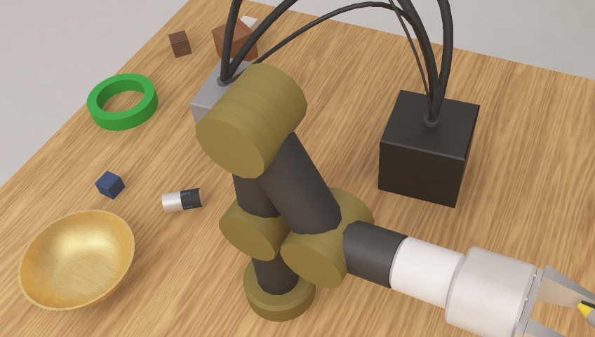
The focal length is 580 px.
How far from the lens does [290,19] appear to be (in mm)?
1038

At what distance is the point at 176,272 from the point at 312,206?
30.0 cm

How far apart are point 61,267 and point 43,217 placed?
9.8 cm

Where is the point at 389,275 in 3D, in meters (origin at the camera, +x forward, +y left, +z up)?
(0.488, -0.078, -0.091)

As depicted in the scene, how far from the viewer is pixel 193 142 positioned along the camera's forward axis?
2.821 ft

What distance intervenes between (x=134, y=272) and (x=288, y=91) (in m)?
0.39

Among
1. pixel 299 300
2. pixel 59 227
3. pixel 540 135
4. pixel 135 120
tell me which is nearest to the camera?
pixel 299 300

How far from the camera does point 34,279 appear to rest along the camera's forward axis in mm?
698

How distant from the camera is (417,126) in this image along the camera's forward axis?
711 mm

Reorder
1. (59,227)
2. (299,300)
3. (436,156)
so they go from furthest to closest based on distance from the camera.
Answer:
(59,227) → (436,156) → (299,300)

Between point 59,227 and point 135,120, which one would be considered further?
point 135,120

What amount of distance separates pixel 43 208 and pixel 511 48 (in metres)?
1.87

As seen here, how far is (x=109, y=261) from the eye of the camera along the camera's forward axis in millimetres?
732

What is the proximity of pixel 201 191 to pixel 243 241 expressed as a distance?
0.26 m

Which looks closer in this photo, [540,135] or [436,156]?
[436,156]

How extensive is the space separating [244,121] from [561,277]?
0.953 feet

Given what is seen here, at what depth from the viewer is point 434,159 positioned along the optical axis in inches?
27.11

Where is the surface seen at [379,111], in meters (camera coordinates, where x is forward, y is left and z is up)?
(0.870, -0.125, 0.085)

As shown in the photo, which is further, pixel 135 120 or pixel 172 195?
pixel 135 120

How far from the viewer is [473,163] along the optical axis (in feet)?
2.60

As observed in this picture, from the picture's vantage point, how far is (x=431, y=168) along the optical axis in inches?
27.68

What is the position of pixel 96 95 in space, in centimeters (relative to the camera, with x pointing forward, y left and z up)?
(91.1, 31.8, 11.6)

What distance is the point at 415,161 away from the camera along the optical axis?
704 mm
